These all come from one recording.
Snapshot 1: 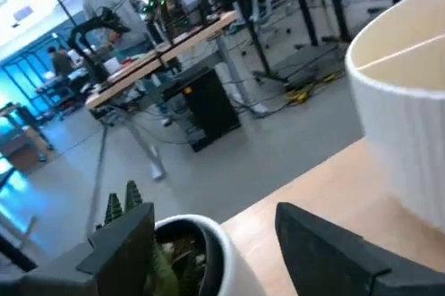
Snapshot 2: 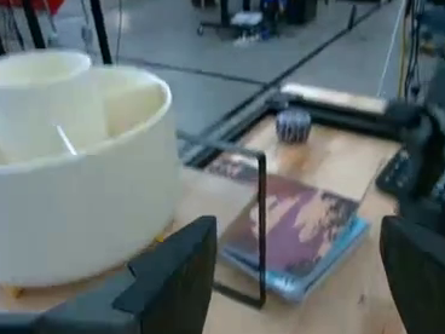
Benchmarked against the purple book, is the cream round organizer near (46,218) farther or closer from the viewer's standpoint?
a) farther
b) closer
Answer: b)
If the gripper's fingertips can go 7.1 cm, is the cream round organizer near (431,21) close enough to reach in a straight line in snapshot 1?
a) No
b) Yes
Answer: a)
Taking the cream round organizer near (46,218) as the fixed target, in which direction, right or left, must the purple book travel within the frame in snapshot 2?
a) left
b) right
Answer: a)
